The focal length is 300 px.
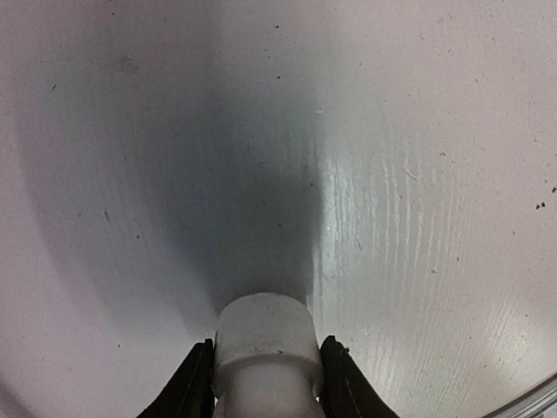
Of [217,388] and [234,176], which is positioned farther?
[234,176]

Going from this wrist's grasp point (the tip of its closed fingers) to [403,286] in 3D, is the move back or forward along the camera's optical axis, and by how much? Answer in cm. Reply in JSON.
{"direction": "forward", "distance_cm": 1.9}

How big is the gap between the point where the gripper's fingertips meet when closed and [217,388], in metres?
0.029

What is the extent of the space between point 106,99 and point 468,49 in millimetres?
126

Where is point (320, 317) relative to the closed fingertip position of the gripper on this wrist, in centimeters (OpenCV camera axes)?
(2.0, -0.5, 2.1)

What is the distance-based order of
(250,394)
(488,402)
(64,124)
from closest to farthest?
(250,394)
(64,124)
(488,402)

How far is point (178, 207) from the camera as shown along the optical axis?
3.74 inches

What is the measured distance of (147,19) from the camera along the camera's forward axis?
7.3cm

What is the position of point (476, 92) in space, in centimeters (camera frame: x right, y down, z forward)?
(7.6, -4.1, 8.6)

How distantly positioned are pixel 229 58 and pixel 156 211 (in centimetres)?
5.4

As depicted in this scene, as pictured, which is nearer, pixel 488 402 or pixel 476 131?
pixel 476 131

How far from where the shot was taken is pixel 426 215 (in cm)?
10.1

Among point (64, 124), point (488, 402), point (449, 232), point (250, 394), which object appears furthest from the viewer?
point (488, 402)

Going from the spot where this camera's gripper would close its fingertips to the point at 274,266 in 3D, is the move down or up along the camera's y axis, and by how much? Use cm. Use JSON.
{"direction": "up", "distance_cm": 2.9}

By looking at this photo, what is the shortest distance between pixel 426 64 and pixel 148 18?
0.090 m

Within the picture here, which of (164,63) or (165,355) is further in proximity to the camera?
(165,355)

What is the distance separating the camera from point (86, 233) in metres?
0.096

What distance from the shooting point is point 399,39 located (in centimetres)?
8.0

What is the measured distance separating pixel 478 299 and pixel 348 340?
0.072 metres

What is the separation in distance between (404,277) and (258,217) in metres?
0.065

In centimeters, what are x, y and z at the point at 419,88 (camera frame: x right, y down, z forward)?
(4.9, -3.8, 8.5)

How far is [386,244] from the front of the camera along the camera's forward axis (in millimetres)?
104

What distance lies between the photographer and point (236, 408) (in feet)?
0.198

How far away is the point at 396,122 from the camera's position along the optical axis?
0.089 m

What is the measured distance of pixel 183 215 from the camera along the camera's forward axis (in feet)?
0.315

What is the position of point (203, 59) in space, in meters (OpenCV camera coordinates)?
(-0.020, -0.043, 0.080)
